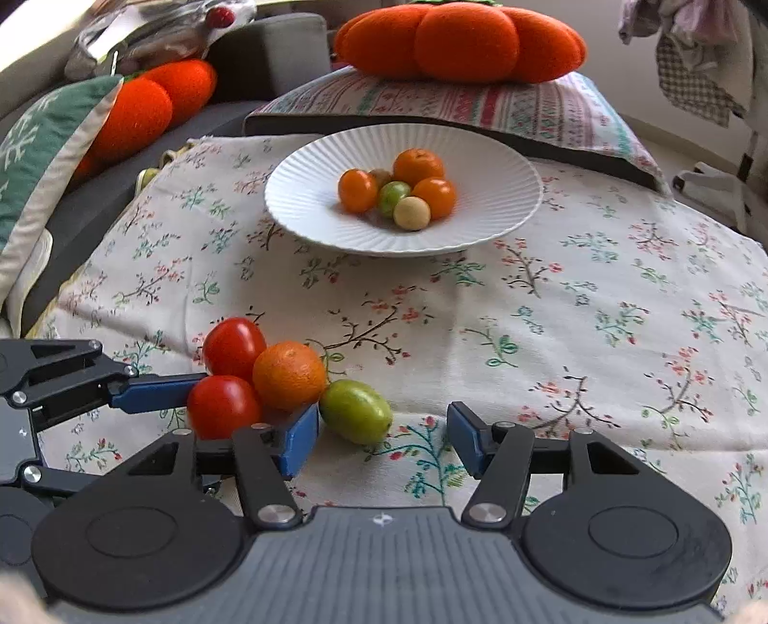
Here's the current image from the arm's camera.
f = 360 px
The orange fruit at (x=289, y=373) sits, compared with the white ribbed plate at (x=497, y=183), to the left in the photo.
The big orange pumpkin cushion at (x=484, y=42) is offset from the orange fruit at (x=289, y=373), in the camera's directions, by 15.4 centimetres to the right, 32.8 centimetres up and 12.0 centimetres forward.
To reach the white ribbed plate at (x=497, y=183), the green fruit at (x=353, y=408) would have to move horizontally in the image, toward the right.
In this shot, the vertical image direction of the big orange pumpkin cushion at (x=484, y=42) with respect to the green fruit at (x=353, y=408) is up.
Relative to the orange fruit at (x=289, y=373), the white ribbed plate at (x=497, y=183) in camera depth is farther.
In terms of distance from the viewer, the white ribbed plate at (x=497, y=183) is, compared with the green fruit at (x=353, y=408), farther.
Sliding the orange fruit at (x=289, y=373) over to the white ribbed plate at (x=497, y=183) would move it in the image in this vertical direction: up.
